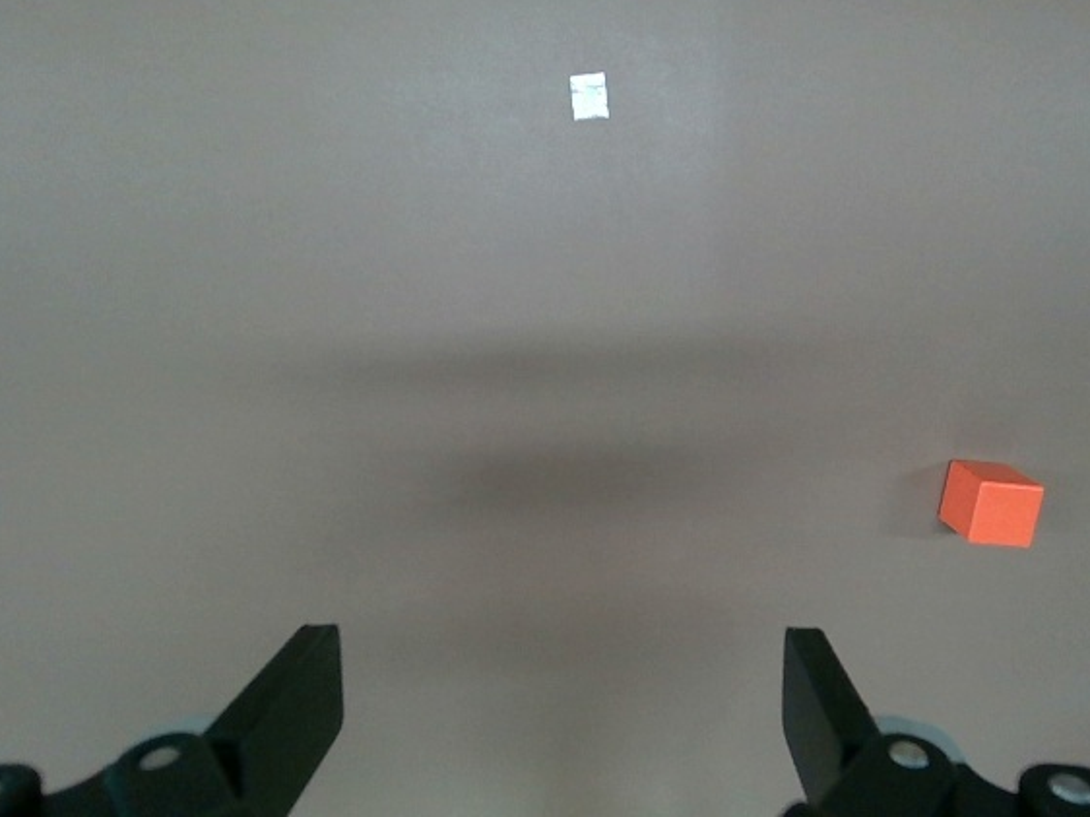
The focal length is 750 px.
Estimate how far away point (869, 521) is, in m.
0.595
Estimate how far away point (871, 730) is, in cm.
11.4
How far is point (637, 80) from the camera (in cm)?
51.6
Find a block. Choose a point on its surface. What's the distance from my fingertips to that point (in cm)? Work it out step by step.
Where the fingertips would meet: at (566, 644), depth ~ 16.4 cm
Block: at (992, 505), depth ~ 54.6 cm
Forward = object depth - fingertip depth = 54.6 - 16.4 = 38.2 cm
Right of the fingertips ~ 28.7 cm
Down from the fingertips ~ 4.4 cm
Total distance = sqrt(forward**2 + right**2 + down**2) = sqrt(38.2**2 + 28.7**2 + 4.4**2) = 48.0 cm
